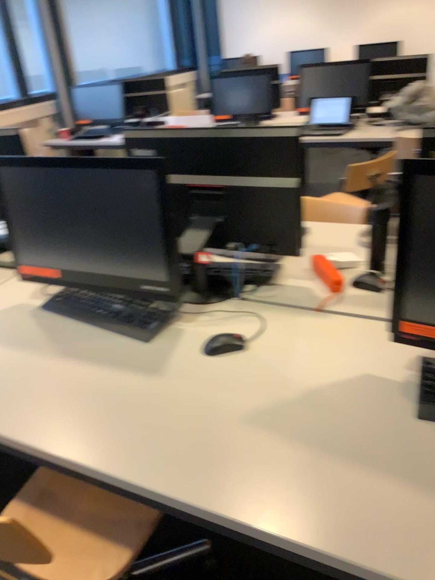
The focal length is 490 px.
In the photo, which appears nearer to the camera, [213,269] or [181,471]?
[181,471]

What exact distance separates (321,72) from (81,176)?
10.5ft

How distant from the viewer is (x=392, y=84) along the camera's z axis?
3973 millimetres

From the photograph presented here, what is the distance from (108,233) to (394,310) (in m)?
0.81

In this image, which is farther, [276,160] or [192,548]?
[192,548]

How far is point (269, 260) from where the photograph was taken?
5.38 feet

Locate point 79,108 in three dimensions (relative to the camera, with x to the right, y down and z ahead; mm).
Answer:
(-1385, -1766, 4898)

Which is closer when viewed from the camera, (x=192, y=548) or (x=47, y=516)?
(x=47, y=516)

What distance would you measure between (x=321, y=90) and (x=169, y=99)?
171cm

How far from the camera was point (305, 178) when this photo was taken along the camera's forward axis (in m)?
1.37

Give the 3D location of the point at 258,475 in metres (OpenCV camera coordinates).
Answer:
(0.07, 0.34, 0.87)

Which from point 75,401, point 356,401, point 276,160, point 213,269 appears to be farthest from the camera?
point 213,269

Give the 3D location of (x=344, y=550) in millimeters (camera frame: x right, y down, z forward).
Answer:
(192, 401, 729)

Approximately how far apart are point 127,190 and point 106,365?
1.49 feet

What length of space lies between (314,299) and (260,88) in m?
3.41

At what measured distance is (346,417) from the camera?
0.98m

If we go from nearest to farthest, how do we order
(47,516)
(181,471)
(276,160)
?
(181,471) → (47,516) → (276,160)

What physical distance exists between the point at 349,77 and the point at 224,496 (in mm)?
3745

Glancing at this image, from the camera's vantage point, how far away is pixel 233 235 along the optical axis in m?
1.51

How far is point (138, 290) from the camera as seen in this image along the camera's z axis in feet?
4.87

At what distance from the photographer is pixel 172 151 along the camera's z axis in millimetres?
1473

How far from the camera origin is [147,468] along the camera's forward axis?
912mm

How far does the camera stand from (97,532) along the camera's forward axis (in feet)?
3.80
